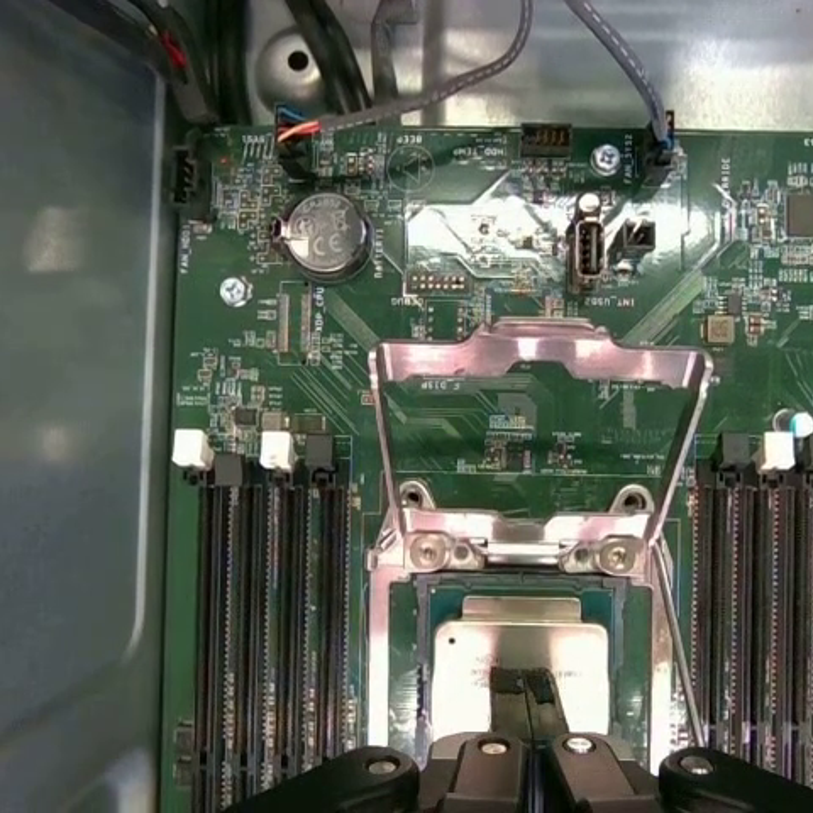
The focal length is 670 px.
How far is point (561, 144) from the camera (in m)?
0.169
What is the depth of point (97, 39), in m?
0.141
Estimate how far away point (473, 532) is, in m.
0.162
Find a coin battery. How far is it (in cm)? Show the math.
Location: (329, 231)
Endpoints: (296, 203), (360, 267)
Size in pixels = sqrt((360 - 296)**2 + (267 - 203)**2) = 91 px
Real size ~ 2.2 cm
Depth = focal length * real size / size in pixels = 670 * 2.2 / 91 = 16.2 cm
